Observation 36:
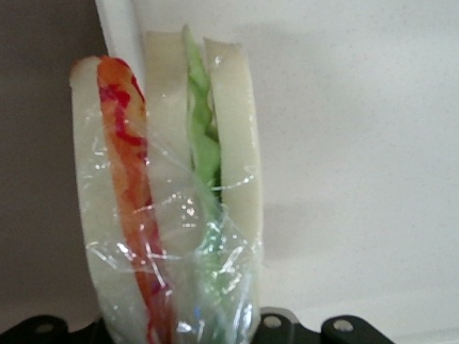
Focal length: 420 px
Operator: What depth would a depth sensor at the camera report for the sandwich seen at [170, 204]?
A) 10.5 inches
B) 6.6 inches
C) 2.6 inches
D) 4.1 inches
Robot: D) 4.1 inches
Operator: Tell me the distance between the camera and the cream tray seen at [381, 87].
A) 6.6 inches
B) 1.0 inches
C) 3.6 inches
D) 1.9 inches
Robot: A) 6.6 inches
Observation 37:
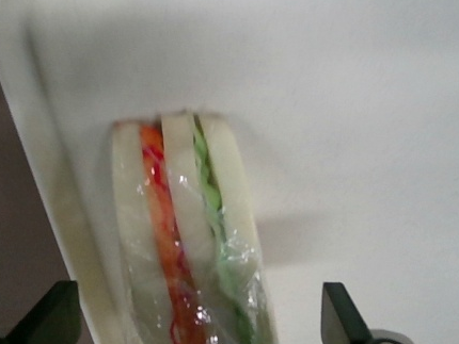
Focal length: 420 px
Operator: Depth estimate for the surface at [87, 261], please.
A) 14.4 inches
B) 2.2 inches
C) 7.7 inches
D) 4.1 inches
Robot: C) 7.7 inches
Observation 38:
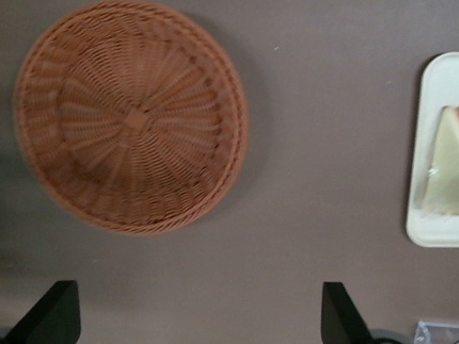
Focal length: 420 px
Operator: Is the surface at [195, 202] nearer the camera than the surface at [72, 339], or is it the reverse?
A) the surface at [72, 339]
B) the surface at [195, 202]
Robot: A) the surface at [72, 339]
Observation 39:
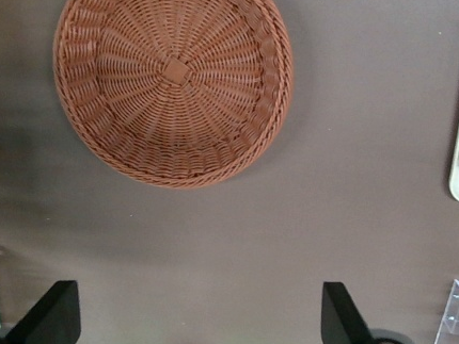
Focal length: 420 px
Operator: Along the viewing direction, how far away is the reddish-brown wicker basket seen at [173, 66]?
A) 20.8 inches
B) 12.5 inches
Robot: A) 20.8 inches
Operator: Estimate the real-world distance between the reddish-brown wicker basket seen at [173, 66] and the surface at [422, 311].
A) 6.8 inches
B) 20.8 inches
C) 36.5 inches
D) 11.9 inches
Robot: B) 20.8 inches
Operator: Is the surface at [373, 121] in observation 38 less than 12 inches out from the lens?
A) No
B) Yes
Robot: A) No
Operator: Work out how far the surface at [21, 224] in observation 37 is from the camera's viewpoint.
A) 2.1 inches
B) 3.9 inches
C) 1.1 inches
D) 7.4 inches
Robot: D) 7.4 inches
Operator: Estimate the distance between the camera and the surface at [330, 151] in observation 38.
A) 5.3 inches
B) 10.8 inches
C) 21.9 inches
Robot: C) 21.9 inches
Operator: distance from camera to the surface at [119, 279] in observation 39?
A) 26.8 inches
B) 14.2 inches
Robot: A) 26.8 inches
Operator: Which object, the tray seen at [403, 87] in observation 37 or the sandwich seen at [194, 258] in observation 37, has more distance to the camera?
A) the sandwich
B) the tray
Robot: B) the tray
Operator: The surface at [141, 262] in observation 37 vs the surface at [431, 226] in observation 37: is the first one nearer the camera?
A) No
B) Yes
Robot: B) Yes
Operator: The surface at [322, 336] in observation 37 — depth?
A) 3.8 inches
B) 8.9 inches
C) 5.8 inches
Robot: C) 5.8 inches
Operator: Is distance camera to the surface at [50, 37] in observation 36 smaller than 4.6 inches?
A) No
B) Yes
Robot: A) No
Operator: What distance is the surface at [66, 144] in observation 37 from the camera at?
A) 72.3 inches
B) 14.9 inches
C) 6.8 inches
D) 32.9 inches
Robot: C) 6.8 inches
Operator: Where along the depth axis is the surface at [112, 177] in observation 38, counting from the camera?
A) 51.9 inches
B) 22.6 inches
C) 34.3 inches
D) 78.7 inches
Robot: B) 22.6 inches
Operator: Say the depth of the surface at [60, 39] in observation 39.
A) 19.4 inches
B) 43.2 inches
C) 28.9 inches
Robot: A) 19.4 inches
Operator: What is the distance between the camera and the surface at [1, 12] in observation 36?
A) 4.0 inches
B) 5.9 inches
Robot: B) 5.9 inches
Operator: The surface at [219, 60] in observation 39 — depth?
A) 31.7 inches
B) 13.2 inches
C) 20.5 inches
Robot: C) 20.5 inches
